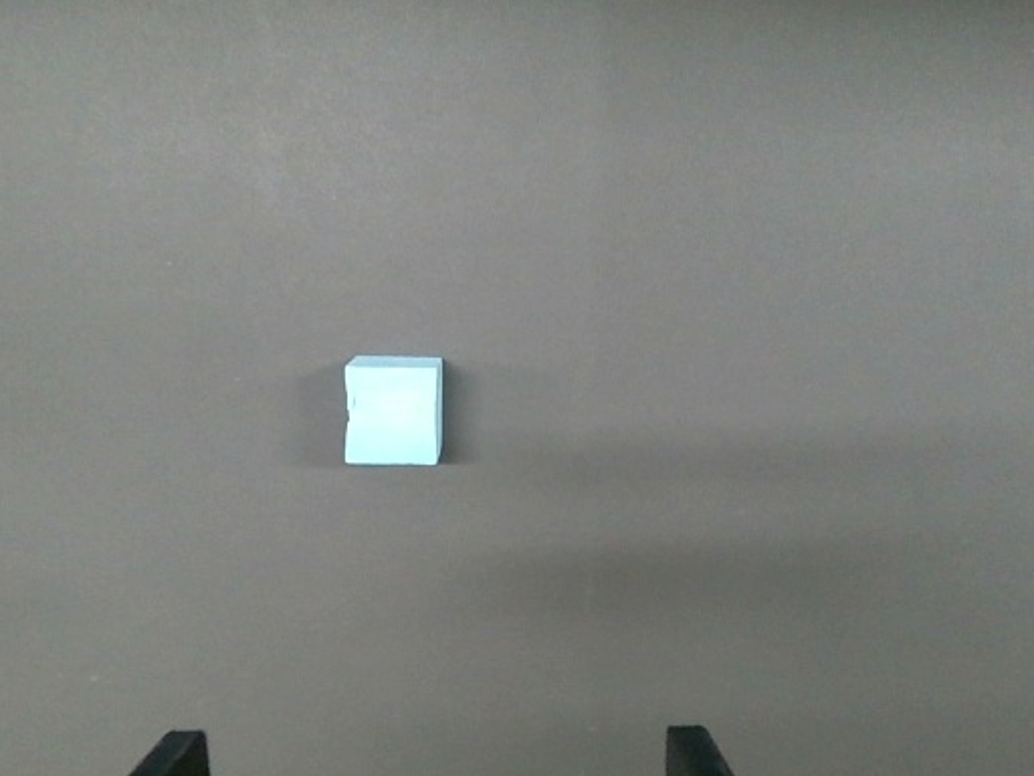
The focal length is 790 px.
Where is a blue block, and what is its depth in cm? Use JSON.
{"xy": [392, 393], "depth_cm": 48.3}
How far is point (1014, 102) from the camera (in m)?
0.504
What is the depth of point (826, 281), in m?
0.531
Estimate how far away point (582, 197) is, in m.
0.513
